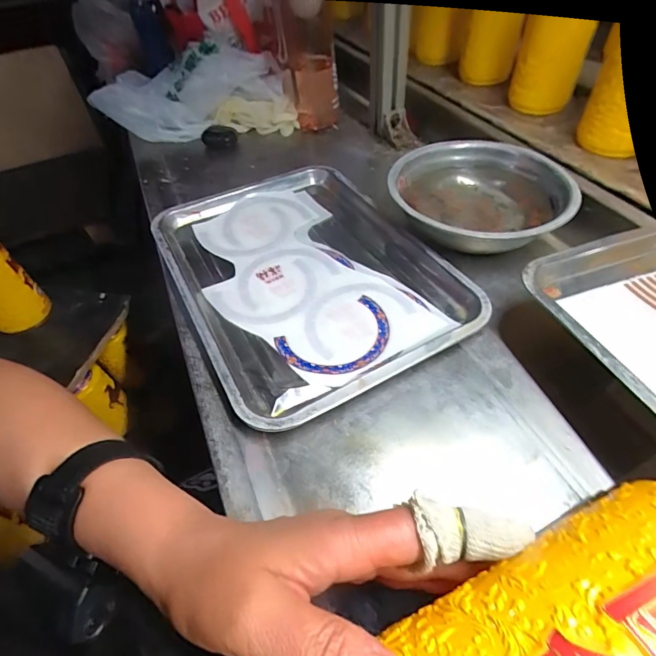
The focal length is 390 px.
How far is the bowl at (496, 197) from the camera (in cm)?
47.2
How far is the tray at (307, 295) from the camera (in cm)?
45.3
